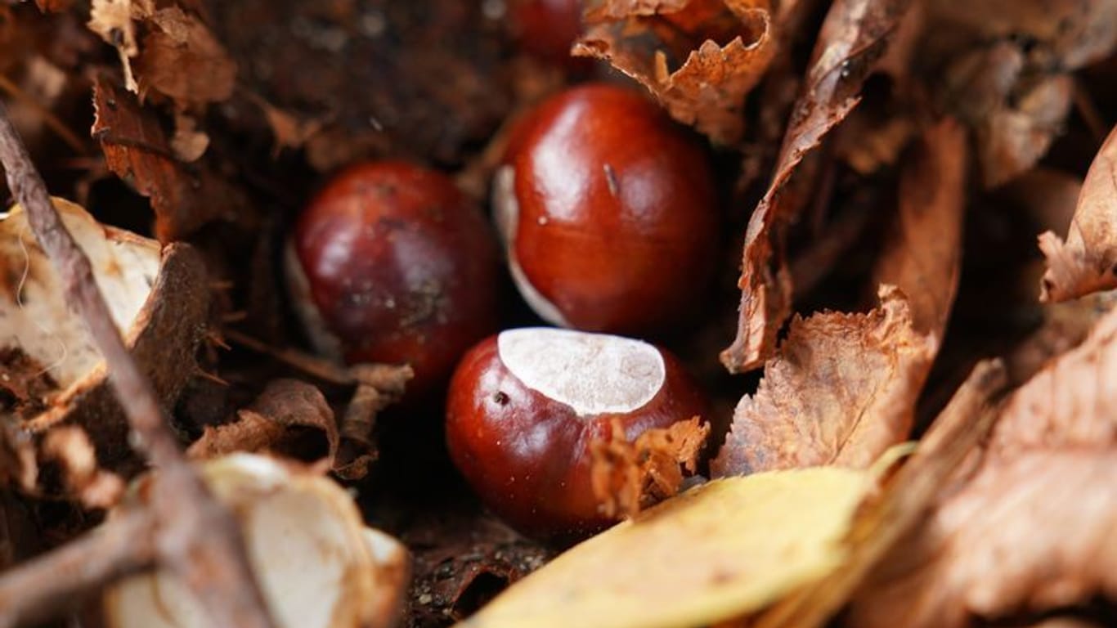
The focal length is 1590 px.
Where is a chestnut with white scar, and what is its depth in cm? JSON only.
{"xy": [555, 417], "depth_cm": 20.0}
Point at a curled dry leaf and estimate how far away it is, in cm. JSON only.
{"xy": [831, 393], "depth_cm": 19.5}
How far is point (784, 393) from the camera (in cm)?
19.8
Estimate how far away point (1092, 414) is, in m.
0.17
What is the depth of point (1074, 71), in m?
0.23
